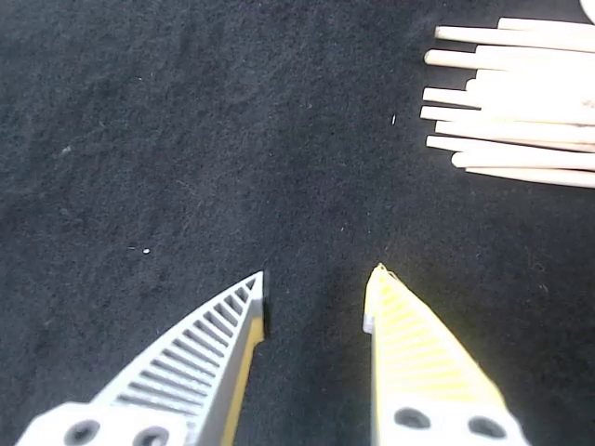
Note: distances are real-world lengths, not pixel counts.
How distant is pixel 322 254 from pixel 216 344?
0.068m

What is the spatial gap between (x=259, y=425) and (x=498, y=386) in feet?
0.268

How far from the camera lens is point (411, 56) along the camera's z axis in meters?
0.179

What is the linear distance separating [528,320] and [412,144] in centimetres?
7.6

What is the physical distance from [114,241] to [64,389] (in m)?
0.058

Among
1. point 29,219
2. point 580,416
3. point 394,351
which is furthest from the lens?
point 29,219

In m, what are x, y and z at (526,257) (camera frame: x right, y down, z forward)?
(0.085, 0.014, 0.152)

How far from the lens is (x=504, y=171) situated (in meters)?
0.160

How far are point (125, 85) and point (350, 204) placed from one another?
0.116 metres

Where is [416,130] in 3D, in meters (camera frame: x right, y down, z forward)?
(0.052, -0.035, 0.170)

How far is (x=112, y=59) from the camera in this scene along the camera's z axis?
19.8 centimetres

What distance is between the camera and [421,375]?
89 mm

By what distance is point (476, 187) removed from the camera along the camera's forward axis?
0.161 meters

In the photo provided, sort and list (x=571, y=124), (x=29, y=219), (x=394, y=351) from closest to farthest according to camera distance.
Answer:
(x=394, y=351) < (x=571, y=124) < (x=29, y=219)

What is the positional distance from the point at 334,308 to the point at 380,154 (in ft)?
0.208

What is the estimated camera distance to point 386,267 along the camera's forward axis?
157 millimetres

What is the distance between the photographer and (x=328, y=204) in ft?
0.545

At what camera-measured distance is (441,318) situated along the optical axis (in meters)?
0.150

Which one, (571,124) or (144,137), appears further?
(144,137)

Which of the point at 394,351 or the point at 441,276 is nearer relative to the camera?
the point at 394,351

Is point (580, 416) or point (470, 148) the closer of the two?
point (580, 416)

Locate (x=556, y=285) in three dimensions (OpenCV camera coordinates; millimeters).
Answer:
(94, 24, 148)

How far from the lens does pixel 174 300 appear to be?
164 mm
